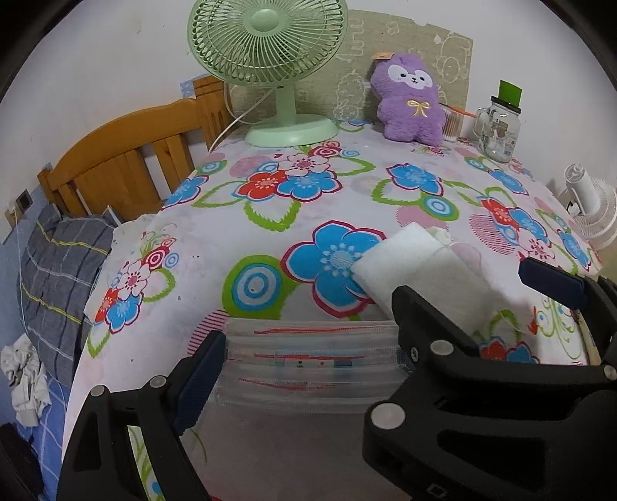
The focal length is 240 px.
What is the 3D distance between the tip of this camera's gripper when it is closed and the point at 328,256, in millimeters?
71

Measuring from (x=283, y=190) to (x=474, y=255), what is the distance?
20.7 centimetres

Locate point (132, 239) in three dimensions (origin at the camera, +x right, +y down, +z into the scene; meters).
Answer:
(-0.346, -0.059, 0.362)

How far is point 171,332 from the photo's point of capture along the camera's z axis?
0.467 feet

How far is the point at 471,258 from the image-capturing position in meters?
0.18

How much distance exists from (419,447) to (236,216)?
22.8cm

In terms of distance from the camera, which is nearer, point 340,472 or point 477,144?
point 340,472

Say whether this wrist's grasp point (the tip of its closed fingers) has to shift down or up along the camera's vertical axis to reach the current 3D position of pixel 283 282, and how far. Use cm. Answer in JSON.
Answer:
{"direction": "up", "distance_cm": 2.5}

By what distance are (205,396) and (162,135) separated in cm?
62.4

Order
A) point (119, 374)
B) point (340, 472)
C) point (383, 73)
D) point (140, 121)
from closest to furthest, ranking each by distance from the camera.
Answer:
1. point (340, 472)
2. point (119, 374)
3. point (383, 73)
4. point (140, 121)

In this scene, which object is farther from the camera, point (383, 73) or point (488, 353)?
point (383, 73)

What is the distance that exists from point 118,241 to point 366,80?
0.64 metres

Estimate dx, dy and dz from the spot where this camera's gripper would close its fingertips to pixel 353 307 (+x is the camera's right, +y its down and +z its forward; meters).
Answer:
(0.028, -0.010, 0.022)

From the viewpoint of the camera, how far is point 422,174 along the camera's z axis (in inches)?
10.79

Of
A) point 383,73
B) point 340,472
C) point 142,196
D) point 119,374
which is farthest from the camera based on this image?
point 142,196

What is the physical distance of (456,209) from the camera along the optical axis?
0.734ft

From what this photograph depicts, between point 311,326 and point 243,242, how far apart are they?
4.57 inches

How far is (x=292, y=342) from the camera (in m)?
0.11

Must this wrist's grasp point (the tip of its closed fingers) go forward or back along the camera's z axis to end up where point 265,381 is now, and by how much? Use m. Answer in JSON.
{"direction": "back", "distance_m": 0.033}

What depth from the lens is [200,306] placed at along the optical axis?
0.16m

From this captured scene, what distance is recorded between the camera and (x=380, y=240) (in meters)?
0.19

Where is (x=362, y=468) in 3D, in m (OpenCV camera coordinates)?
(0.026, 0.102, 0.088)

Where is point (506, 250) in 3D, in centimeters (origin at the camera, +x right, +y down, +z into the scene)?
(19.9, -2.0, 18.2)

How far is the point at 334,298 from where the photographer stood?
157mm

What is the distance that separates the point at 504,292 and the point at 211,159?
425 millimetres

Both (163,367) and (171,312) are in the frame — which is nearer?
(163,367)

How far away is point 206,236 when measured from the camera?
0.675ft
